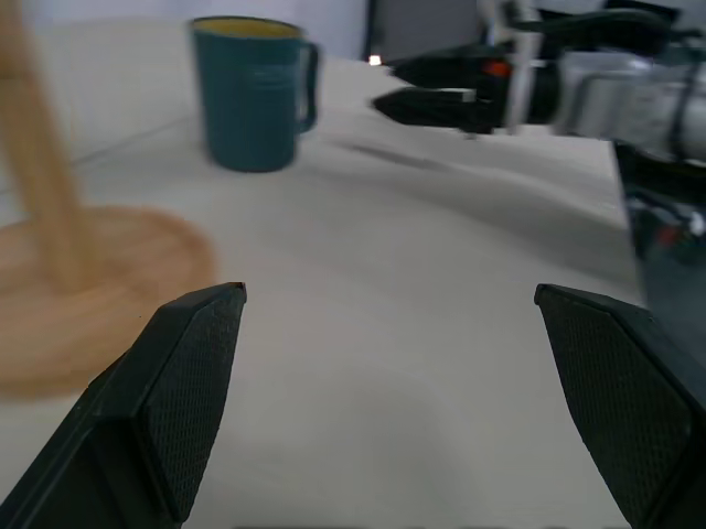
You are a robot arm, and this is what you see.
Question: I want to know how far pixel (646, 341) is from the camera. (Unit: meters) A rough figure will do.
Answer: 0.07 meters

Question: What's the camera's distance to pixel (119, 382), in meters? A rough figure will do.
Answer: 0.06 meters

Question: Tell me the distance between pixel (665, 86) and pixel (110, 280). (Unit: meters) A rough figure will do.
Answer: 0.34 meters

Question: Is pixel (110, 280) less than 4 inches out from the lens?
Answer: no

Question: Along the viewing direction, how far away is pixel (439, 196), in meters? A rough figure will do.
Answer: 0.33 meters

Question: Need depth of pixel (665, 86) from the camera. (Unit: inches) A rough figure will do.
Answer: 11 inches

